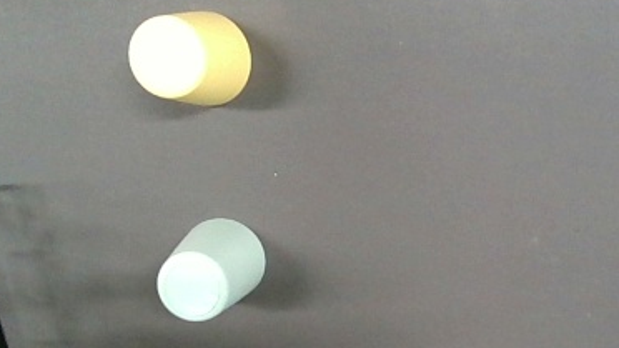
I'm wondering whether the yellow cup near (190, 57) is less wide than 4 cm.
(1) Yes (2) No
(2)

